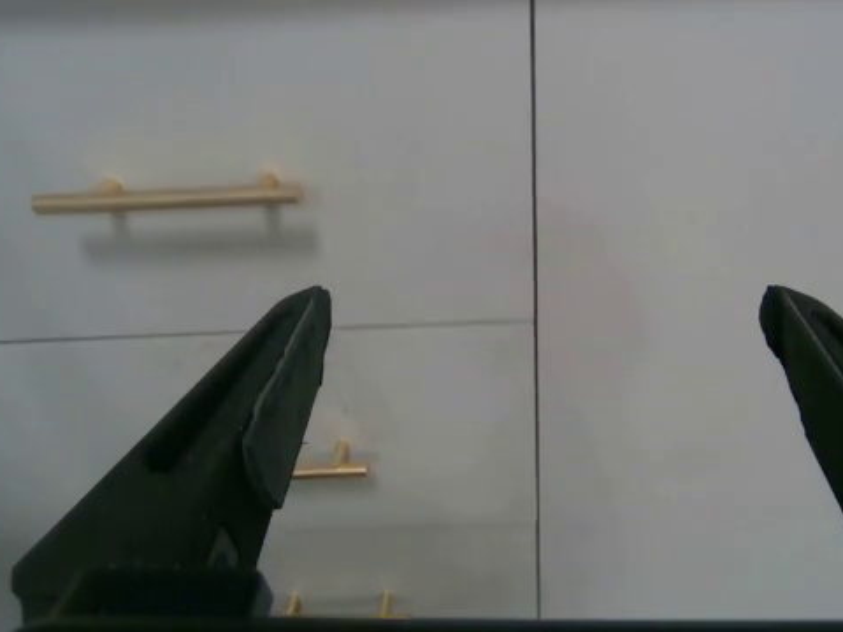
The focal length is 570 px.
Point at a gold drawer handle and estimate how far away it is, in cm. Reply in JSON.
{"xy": [269, 193], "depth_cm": 31.2}
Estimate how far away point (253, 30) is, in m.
0.28
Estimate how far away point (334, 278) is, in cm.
36.6
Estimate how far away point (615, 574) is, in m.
0.57
